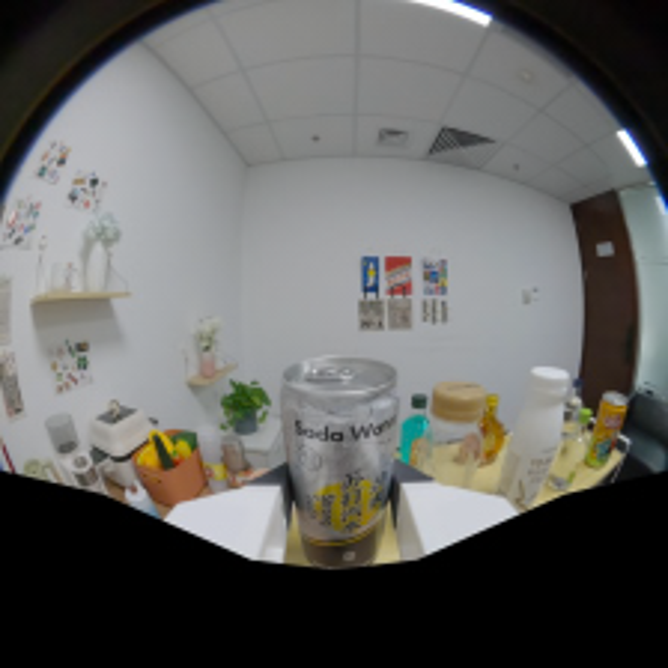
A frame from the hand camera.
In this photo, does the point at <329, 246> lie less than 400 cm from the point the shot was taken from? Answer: yep
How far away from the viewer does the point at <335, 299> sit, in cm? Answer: 194.5 cm
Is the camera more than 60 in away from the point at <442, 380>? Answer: yep
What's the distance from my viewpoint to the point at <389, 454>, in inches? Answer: 3.7 in
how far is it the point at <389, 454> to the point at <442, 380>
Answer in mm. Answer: 2085 mm
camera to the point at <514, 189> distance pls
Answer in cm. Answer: 172.7 cm
